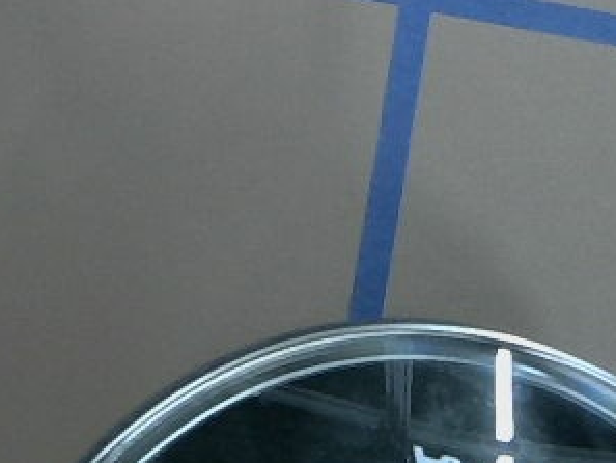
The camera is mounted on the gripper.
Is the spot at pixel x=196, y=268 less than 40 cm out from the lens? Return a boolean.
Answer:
True
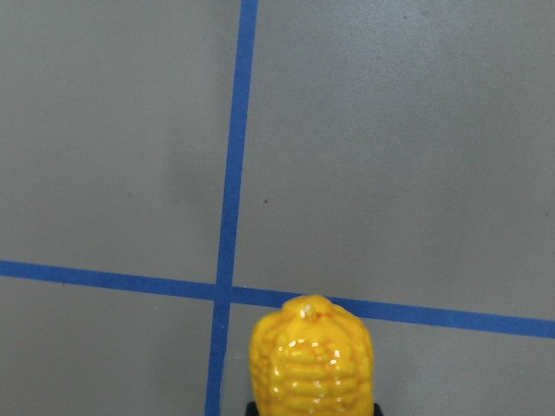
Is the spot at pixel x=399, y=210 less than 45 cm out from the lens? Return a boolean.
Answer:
True
